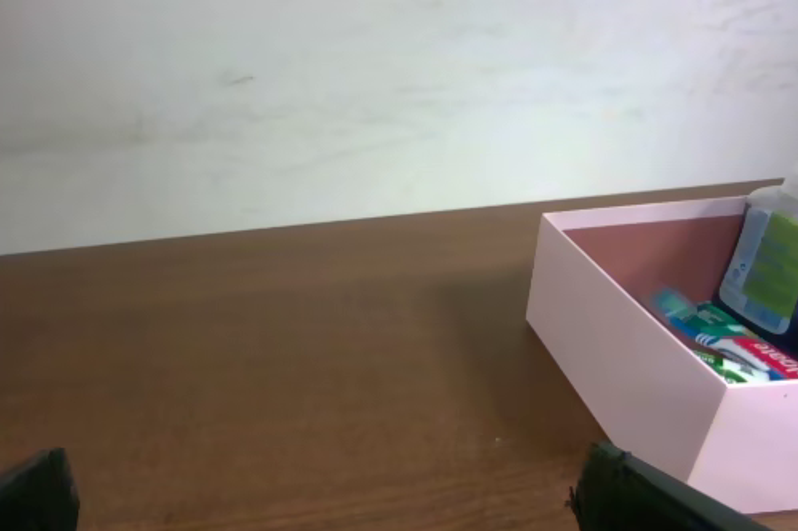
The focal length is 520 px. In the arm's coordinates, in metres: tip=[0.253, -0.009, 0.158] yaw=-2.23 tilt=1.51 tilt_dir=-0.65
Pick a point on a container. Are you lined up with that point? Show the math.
Container: at (650, 384)
Where the gripper would land if lowered vertically: below the image
Error right in the image ≈ 0.159 m
Error up in the image ≈ 0.143 m
Image right, in the arm's axes = (cos(yaw), sin(yaw)) = (cos(-2.23), sin(-2.23)) = (-0.612, -0.790)
Image up, in the arm's axes = (-sin(yaw), cos(yaw)) = (0.790, -0.612)
Move = error right · image right + error up · image up = 0.159 · (-0.612, -0.790) + 0.143 · (0.790, -0.612) = (0.016, -0.213) m
Target = tip + move = (0.253, -0.009) + (0.016, -0.213) = (0.269, -0.222) m
Length of the move = √(0.016² + (-0.213)²) = 0.214 m
Lined up (within 0.02 m)? 0.214 ≥ 0.02, so no
